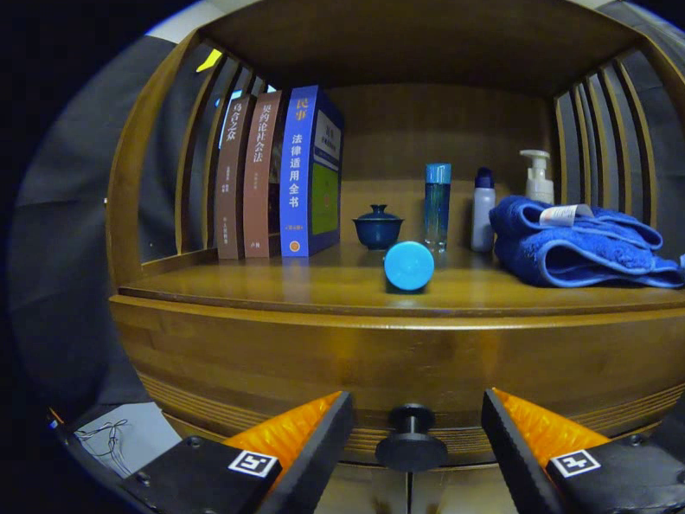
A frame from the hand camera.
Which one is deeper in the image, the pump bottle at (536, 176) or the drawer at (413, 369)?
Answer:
The pump bottle.
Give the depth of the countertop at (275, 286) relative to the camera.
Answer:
Approx. 20.0 cm.
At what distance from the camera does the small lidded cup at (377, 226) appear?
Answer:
Approx. 37.4 cm.
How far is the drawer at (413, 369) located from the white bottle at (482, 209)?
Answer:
Approx. 30.4 cm.
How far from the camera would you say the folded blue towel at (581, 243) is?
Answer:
Approx. 15.2 cm.
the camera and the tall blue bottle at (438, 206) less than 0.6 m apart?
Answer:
Yes.
